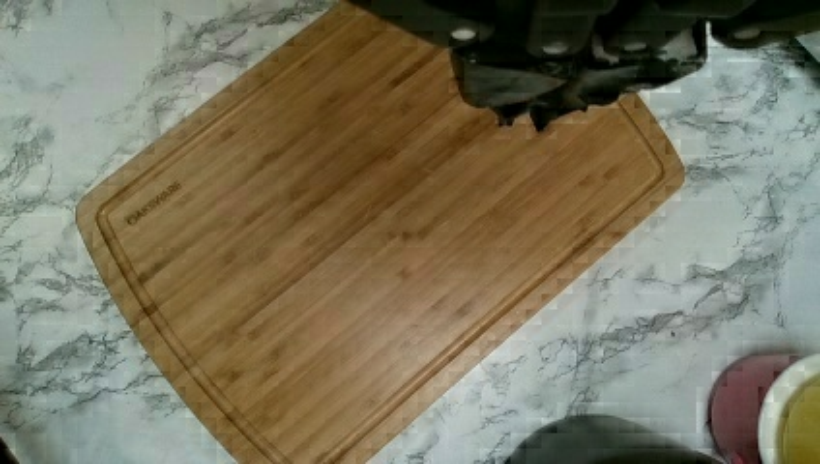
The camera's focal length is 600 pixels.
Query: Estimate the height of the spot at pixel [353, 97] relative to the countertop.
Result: about 1.7 centimetres
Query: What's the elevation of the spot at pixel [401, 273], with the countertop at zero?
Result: about 1.7 centimetres
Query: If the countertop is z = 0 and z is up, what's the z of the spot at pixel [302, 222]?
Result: about 1.6 centimetres
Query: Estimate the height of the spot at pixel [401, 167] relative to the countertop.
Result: about 1.8 centimetres
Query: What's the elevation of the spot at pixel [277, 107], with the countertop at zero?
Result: about 1.6 centimetres
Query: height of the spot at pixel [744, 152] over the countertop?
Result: about 0.0 centimetres
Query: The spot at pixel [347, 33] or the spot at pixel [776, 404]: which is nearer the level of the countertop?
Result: the spot at pixel [347, 33]
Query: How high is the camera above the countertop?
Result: about 47.3 centimetres
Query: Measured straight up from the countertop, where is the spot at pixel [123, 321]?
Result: about 0.0 centimetres
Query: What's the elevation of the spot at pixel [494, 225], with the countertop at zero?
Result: about 1.8 centimetres
